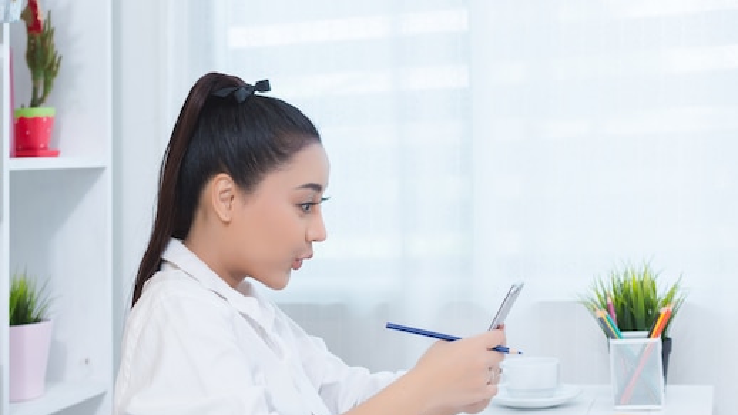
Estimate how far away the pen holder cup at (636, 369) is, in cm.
265.2
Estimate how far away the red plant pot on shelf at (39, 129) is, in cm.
293.6
